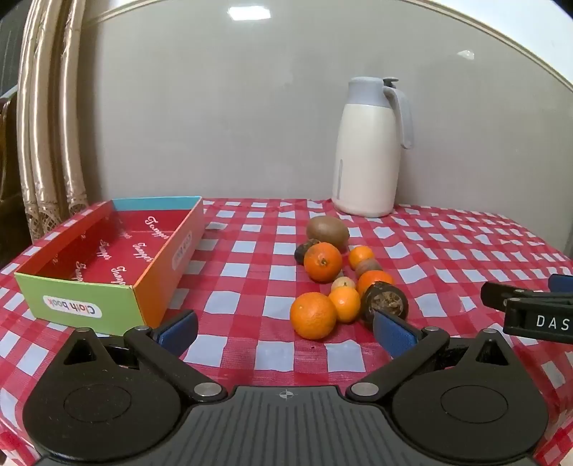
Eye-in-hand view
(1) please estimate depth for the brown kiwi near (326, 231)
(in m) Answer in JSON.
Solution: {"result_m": 0.336}
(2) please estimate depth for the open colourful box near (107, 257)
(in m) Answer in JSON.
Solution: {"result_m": 0.311}
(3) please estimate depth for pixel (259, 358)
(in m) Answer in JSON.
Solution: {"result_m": 0.195}
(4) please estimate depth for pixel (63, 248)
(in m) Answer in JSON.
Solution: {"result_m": 0.249}
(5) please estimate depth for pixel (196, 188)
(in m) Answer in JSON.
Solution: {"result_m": 0.607}
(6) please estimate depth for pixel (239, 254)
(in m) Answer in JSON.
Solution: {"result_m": 0.348}
